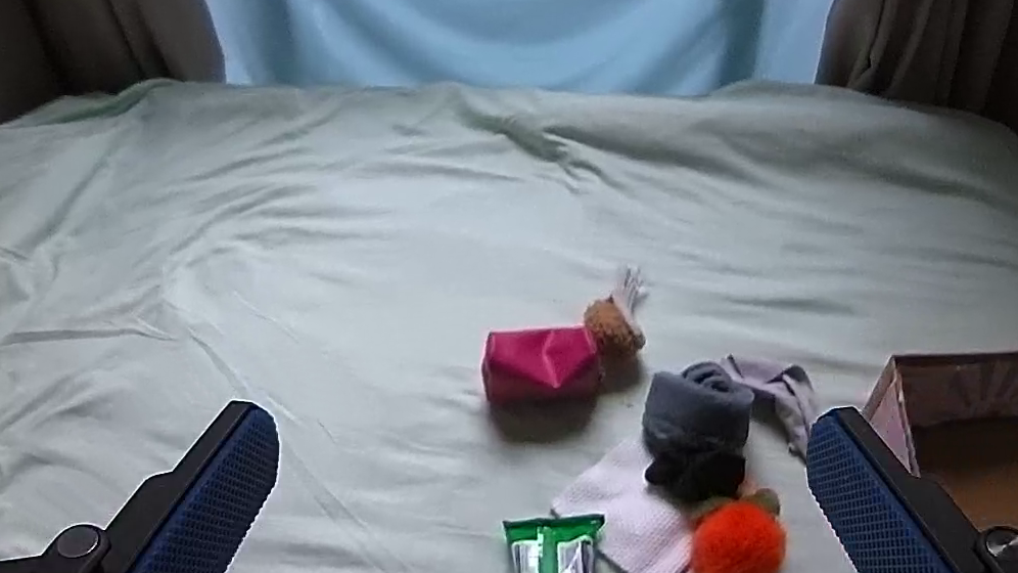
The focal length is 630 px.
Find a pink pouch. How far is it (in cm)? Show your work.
Location: (524, 363)
Opposite edges: (481, 369), (600, 360)
Size in pixels = √((600 - 481)² + (369 - 360)²) = 119 px
Real size ≈ 10.0 cm
Depth = focal length × real size / size in pixels = 630 × 10.0 / 119 = 52.9 cm
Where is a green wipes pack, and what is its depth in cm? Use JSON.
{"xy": [553, 553], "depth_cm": 41.7}
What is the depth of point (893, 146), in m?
0.760
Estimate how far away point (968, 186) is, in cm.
72.2
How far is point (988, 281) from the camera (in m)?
0.614
